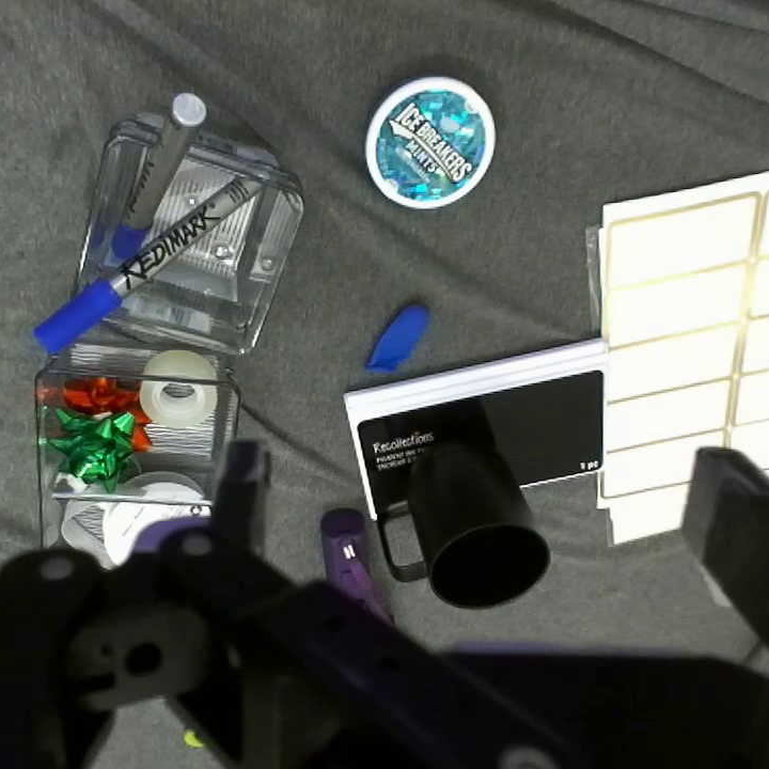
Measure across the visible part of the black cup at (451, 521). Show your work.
True span ≈ 11.8 cm
Endpoints: (419, 455), (492, 605)
Span in pixels = √((492 − 419)² + (605 − 455)²) = 167 px
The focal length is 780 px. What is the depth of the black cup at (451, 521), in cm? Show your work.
Depth = focal length × true span ÷ span in pixels = 780 × 11.8 ÷ 167 = 55.1 cm
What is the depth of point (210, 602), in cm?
10.2
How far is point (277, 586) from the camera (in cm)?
10.1
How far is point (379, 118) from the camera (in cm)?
45.6
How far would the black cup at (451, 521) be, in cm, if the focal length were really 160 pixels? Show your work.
Depth = focal length × true span ÷ span in pixels = 160 × 11.8 ÷ 167 = 11.3 cm
